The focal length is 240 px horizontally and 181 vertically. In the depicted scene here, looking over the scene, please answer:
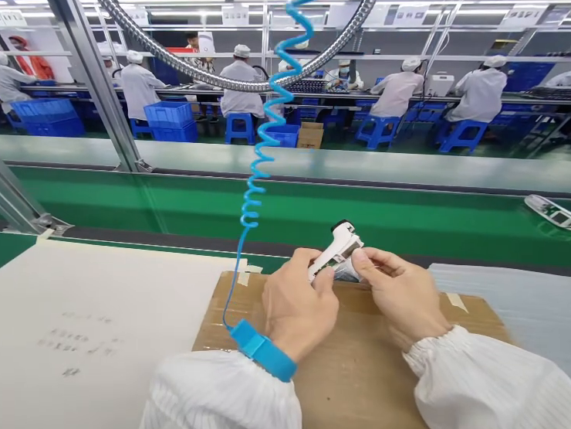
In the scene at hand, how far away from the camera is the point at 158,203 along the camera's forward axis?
822 millimetres

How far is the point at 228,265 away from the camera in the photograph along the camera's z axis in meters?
0.371

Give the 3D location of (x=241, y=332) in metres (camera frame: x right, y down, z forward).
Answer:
(-0.039, 0.133, 0.199)

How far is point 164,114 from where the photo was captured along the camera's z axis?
9.613 ft

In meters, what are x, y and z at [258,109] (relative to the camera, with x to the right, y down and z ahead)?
(-0.375, -1.817, 3.175)

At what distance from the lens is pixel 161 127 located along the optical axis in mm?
3089

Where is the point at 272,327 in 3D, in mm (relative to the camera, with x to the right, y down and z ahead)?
(-13, 139, 221)

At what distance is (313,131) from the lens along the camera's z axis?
9.380 feet

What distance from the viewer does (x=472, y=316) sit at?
339mm

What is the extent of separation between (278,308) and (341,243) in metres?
0.120

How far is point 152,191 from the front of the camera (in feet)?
2.561

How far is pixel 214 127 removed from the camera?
196.77 inches

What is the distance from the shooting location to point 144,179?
0.733 m
